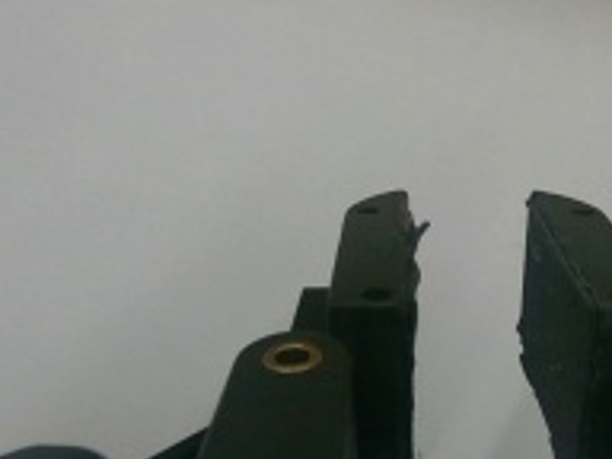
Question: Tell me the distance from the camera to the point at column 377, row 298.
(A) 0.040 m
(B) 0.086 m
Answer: B

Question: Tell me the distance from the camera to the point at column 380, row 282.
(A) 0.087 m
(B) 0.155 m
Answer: A

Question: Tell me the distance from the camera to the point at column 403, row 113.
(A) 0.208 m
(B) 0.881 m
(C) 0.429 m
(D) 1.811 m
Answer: A

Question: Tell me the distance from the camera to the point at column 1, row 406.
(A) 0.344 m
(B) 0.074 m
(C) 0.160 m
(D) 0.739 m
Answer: C

